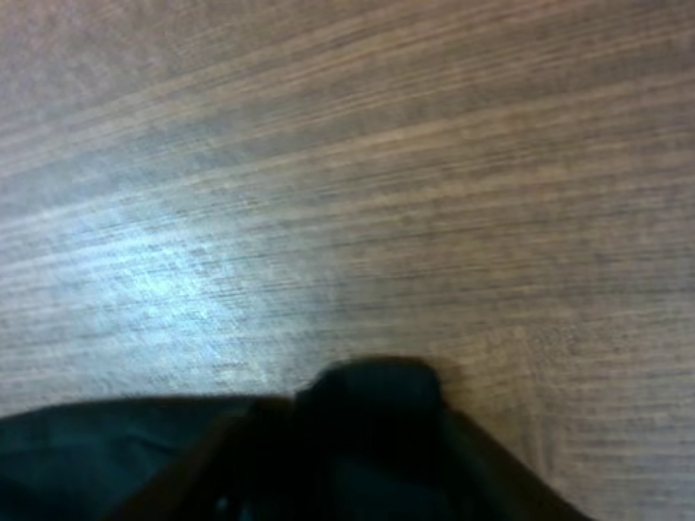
How far away does the point at (582, 346) sit from the point where this was shot?
=> Somewhere near 3.6 inches.
What's the z-distance of the point at (181, 120) from the camera?
=> Its depth is about 4.7 inches.
what is distance of the point at (356, 403) to the camera
=> Roughly 4.0 inches from the viewpoint.
depth from camera for the point at (659, 22)
=> Looks like 3.4 inches.
Which lies at the greater depth: the point at (574, 29) or the point at (210, 281)?
=> It's the point at (210, 281).
Need depth of the point at (345, 463) from the camera.
=> 4.0 inches or so.
what's the real distance the point at (181, 120) to the point at (356, 403)
=> 3.2 inches or so.
